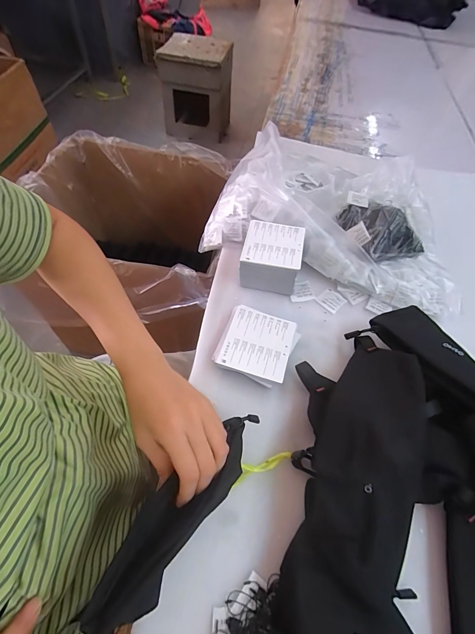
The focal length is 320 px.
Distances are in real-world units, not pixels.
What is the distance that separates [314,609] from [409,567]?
0.119 m

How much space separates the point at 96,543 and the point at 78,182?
4.075ft

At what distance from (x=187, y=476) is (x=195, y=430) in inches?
1.47

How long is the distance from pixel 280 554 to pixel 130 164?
1183 mm

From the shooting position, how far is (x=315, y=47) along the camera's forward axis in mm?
1320

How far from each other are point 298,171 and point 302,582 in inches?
26.84

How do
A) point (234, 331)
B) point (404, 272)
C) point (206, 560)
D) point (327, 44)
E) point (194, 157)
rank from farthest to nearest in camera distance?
point (327, 44)
point (194, 157)
point (404, 272)
point (234, 331)
point (206, 560)

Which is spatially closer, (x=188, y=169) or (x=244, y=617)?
(x=244, y=617)

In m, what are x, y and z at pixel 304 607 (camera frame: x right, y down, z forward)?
(0.060, 0.257, 0.279)

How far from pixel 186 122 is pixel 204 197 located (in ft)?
4.782

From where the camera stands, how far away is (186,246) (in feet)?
4.470

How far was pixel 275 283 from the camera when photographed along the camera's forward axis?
507mm

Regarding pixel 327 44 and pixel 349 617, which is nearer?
pixel 349 617

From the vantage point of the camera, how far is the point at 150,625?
290mm

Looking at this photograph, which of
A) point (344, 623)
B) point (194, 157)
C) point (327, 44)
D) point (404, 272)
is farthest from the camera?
point (327, 44)

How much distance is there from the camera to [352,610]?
275 millimetres

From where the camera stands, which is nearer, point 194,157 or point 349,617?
point 349,617

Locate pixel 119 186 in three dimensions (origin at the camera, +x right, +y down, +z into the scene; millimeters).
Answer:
(-444, -490, 1185)

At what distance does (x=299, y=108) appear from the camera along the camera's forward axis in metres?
0.956

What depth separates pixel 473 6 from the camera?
1.377 meters

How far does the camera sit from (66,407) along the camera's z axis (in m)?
0.335

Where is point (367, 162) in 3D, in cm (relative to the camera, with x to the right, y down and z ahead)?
(32.0, -38.0, 77.5)

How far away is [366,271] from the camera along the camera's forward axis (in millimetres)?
523
